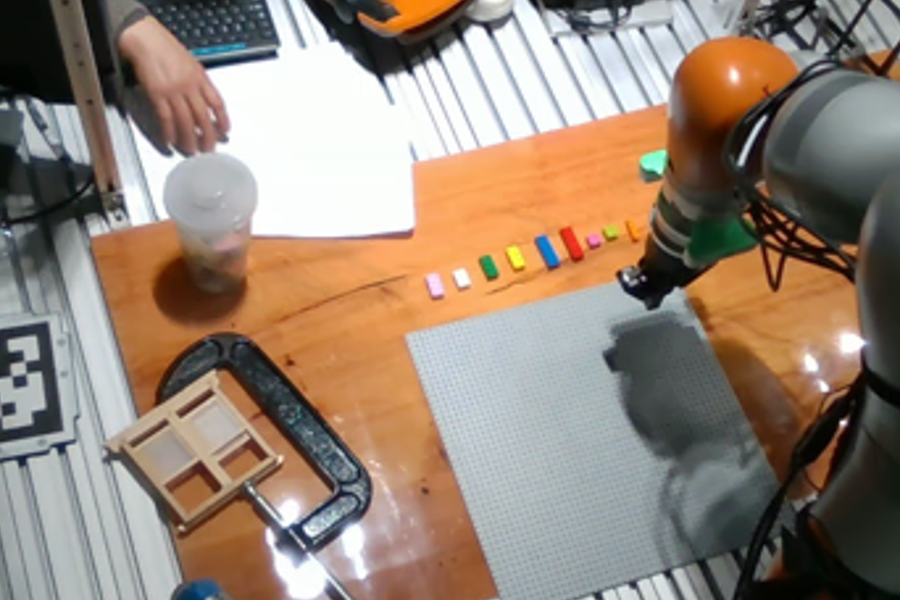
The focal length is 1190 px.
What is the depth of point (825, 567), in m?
0.936
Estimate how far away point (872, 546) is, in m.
0.907
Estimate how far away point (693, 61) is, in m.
1.103
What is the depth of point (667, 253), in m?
1.325
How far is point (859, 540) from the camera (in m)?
0.915
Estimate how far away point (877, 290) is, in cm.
79.1
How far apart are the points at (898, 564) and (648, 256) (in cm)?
54.5
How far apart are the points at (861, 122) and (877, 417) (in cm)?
22.5
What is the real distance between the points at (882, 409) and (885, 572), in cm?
13.1
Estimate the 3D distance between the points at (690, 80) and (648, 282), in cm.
36.9
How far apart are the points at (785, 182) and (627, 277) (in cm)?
41.9
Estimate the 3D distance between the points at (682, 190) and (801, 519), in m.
0.386
